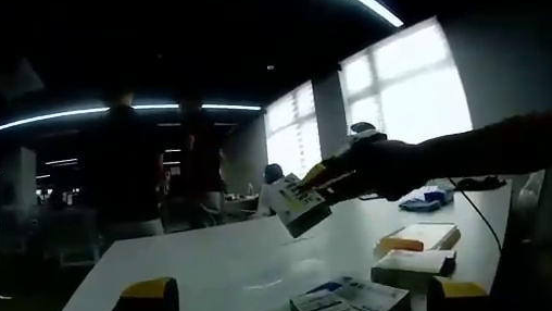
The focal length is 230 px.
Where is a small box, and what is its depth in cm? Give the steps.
Location: (300, 209)
Edges: (278, 215), (313, 191)
Apparent span = sqrt((313 - 278)^2 + (215 - 191)^2) = 42 px
Real span ≈ 5.9 cm
Depth = focal length * real span / apparent span = 230 * 5.9 / 42 = 32.3 cm
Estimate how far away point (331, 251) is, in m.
0.58
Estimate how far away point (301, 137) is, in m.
4.41
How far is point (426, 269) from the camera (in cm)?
31.5
